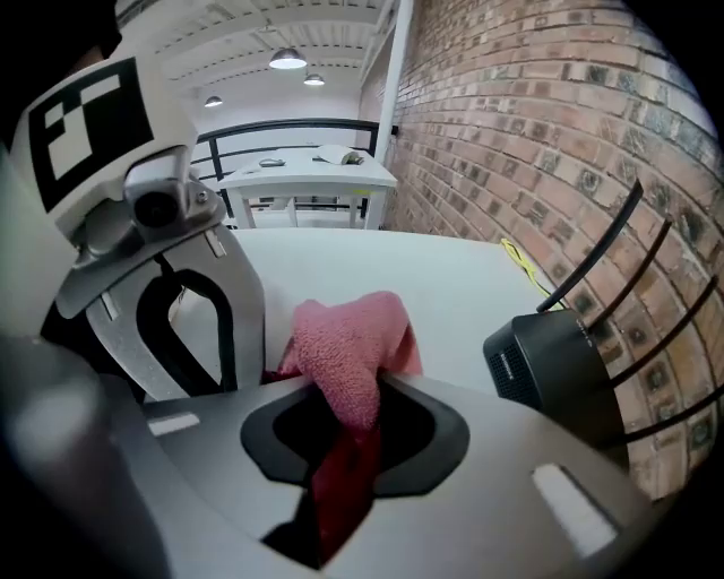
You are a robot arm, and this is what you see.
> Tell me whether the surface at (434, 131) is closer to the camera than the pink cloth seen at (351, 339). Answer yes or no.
No
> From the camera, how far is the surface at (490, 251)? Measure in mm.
278
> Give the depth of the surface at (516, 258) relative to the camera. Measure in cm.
26.8
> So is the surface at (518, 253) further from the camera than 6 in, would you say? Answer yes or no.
Yes
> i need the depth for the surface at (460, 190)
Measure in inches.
20.8
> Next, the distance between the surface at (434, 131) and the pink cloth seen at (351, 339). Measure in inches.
39.7
